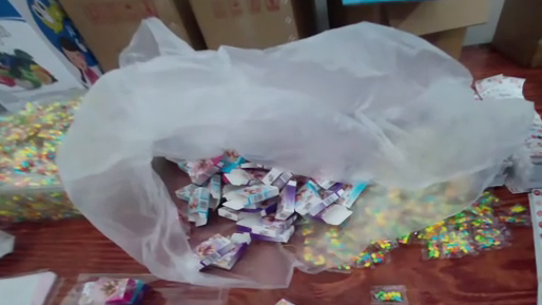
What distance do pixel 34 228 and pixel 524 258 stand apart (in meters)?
0.836

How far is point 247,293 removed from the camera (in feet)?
1.403

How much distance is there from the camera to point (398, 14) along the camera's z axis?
2.683 ft

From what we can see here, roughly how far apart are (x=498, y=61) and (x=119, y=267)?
1.225 meters

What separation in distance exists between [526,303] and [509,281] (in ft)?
0.140

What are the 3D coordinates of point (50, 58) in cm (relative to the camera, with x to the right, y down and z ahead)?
(-46.6, -24.3, 95.4)

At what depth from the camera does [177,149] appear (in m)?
0.503

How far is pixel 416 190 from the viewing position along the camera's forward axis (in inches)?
18.31

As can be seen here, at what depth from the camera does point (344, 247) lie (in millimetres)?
458

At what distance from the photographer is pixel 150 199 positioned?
16.02 inches

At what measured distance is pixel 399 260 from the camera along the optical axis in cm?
42.3

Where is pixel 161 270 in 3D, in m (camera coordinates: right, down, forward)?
(-0.149, 0.206, 0.435)

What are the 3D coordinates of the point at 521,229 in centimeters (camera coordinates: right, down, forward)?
(37.9, 14.3, 43.0)

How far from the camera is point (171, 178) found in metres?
0.712

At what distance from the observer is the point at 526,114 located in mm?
507
